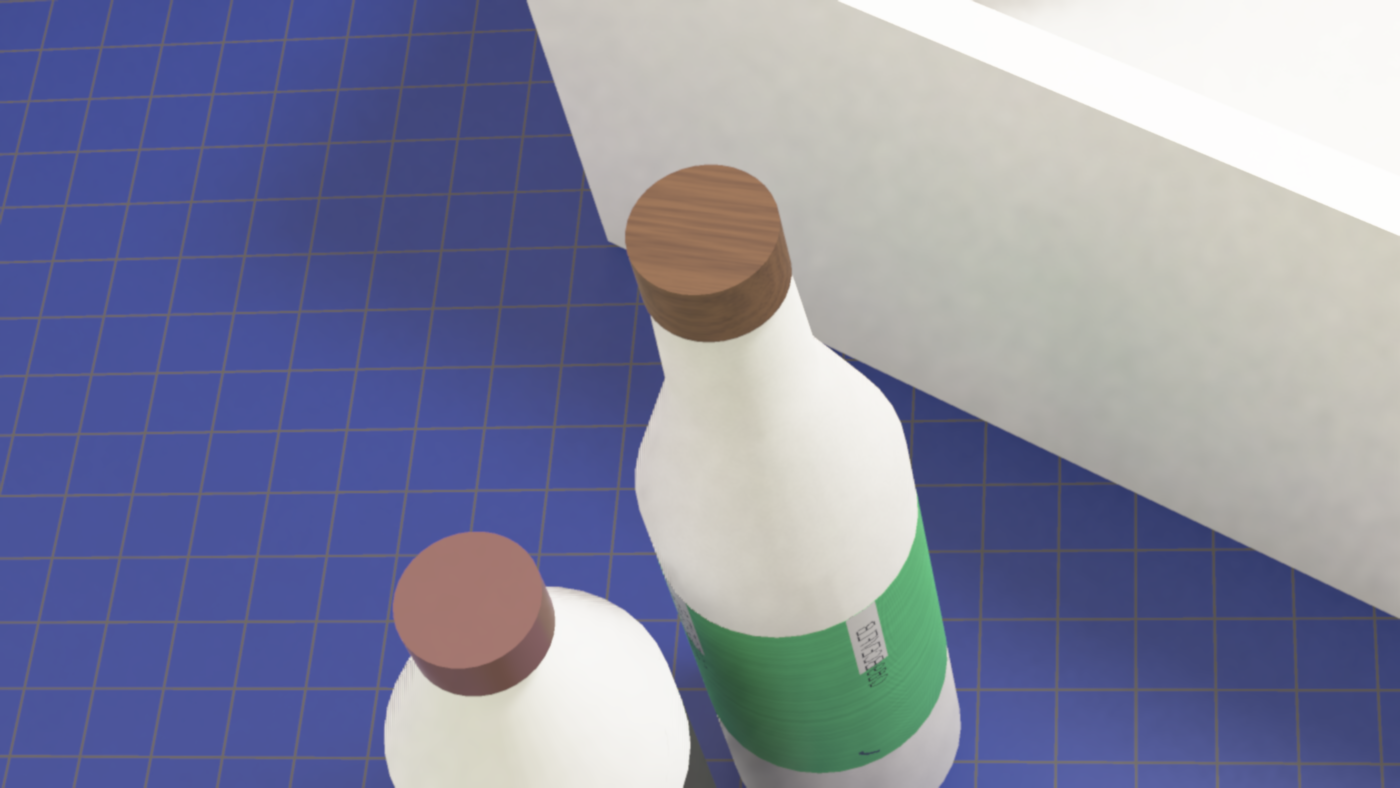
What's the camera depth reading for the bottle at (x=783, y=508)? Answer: about 59.1 centimetres
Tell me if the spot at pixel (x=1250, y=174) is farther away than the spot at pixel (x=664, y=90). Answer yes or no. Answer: no
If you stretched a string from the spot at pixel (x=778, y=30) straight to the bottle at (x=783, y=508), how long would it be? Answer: about 13.5 centimetres
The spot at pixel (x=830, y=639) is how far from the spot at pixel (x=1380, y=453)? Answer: about 14.1 centimetres
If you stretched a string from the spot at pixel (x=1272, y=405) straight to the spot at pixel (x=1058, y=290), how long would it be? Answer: about 5.9 centimetres
